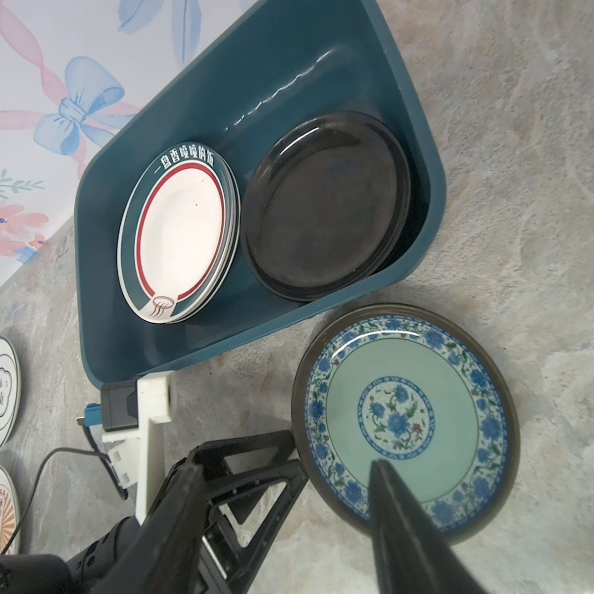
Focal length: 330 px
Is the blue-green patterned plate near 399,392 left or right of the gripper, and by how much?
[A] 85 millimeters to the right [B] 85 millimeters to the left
A
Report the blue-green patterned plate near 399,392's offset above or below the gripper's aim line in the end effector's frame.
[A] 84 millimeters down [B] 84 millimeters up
A
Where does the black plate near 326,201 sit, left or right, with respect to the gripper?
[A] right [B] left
A
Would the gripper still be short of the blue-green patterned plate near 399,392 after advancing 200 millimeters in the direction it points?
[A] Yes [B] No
B
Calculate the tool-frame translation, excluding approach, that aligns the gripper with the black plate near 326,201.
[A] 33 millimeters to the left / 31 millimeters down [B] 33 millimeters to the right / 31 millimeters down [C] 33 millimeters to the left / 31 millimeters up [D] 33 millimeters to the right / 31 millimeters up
D
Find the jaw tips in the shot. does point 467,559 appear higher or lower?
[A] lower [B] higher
A
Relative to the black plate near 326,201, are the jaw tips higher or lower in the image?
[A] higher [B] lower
B
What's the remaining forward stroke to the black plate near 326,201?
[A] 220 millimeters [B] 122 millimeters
A
